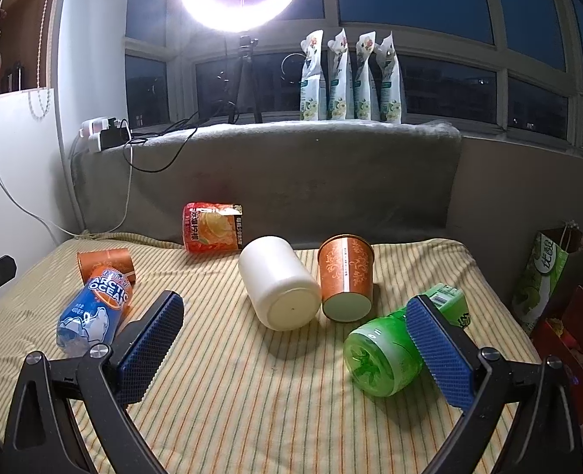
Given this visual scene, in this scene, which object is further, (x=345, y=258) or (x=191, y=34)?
(x=191, y=34)

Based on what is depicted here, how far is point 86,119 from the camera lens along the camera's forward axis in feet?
1.773

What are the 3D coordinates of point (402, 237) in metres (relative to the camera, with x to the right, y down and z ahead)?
(0.203, 0.002, 0.466)

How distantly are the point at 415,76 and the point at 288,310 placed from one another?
1222 mm

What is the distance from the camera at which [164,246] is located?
0.491m

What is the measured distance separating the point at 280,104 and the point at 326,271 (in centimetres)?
106.6

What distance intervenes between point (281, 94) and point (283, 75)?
9.1cm

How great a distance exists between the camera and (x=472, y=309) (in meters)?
0.264

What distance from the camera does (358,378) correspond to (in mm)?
207

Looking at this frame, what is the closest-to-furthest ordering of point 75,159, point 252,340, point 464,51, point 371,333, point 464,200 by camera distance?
point 371,333, point 252,340, point 464,200, point 75,159, point 464,51

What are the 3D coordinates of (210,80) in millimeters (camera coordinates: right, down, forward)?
(-394, -747, 1096)

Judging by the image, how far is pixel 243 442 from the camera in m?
0.164

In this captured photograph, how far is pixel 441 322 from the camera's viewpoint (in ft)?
0.271

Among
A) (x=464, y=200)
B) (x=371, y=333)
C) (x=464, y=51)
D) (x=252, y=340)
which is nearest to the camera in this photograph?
(x=371, y=333)

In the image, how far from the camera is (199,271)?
15.32 inches

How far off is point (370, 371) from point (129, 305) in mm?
312

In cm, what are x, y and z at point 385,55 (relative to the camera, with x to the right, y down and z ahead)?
(22.1, -41.8, 49.5)

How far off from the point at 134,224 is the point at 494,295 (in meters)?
0.662

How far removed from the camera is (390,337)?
181 mm

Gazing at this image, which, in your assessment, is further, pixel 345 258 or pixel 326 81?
pixel 326 81

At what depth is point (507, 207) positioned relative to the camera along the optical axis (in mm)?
422

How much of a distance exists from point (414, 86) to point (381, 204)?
93.3 cm

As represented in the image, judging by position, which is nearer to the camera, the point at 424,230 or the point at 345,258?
the point at 345,258
